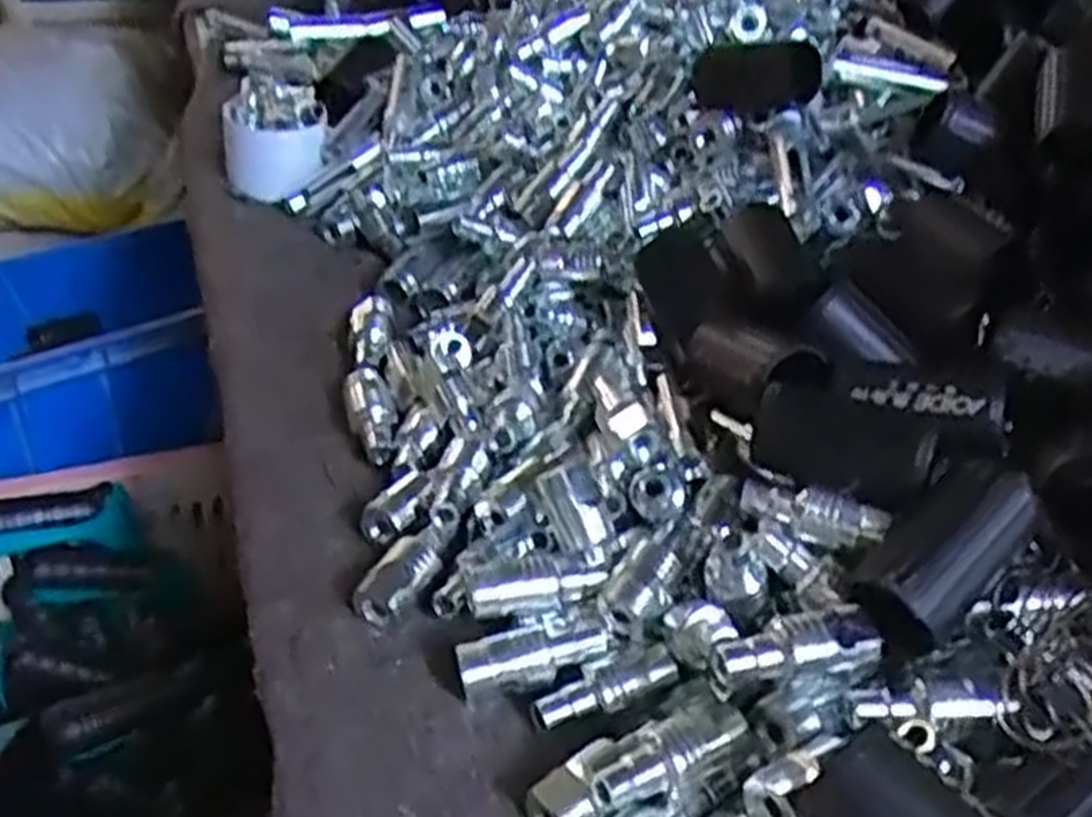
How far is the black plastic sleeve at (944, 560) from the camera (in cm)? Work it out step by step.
Edges: (1022, 473), (881, 635)
Actual size ~ 6.8 cm
Apparent size = sqrt((1022 - 881)**2 + (635 - 473)**2) = 215 px
Focal length ~ 1020 px
Depth = focal length * actual size / apparent size = 1020 * 6.8 / 215 = 32.3 cm
